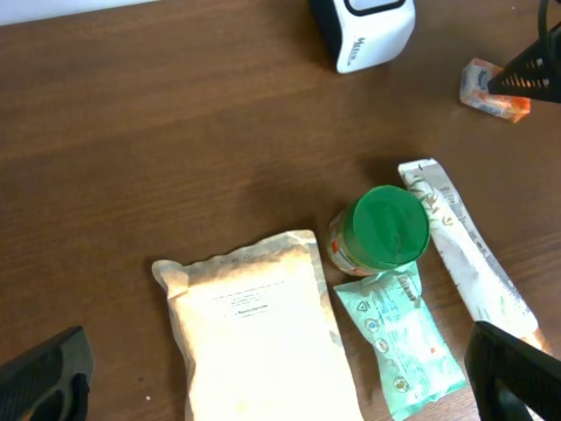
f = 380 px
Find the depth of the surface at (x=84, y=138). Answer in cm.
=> 36.7 cm.
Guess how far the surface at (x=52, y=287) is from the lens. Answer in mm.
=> 327 mm.
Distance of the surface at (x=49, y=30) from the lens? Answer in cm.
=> 39.2 cm.
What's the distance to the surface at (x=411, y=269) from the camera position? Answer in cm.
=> 35.3 cm.
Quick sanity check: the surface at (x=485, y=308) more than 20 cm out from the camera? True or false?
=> True.
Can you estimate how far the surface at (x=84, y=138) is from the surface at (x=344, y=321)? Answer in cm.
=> 30.5 cm.
